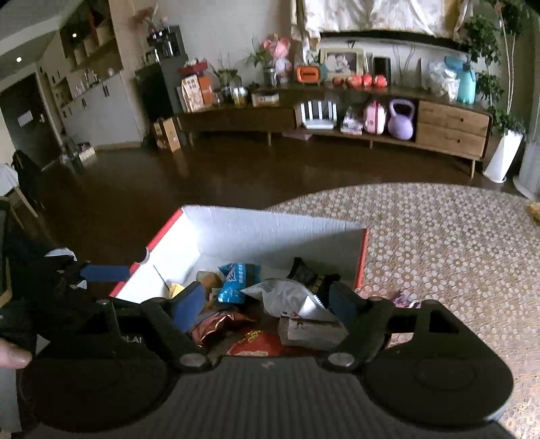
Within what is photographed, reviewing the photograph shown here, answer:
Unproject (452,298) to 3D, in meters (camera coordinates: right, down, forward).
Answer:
(0.277, 0.109, 0.292)

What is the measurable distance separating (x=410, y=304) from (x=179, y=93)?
2.366 meters

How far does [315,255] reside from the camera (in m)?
0.347

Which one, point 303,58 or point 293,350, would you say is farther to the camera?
point 303,58

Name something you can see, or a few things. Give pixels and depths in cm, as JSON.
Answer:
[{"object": "small loose wrapper", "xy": [403, 299], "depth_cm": 30.4}, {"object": "patterned table", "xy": [439, 243], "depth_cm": 37.4}, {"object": "dark packet", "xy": [311, 275], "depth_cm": 33.4}]

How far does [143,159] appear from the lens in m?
2.348

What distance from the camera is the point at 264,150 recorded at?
6.317 feet

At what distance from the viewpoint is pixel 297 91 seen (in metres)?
1.620

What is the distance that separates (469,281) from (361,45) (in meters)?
1.776

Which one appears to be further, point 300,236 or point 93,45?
point 93,45

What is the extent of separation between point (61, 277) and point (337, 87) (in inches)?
67.63

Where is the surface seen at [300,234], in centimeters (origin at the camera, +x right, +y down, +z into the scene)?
(4.5, 1.2, 33.6)

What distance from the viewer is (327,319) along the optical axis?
0.252 metres

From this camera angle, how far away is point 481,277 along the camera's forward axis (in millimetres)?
299

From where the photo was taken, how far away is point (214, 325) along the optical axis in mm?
279

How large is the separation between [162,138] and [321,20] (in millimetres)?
1766

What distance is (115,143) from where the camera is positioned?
2864 mm
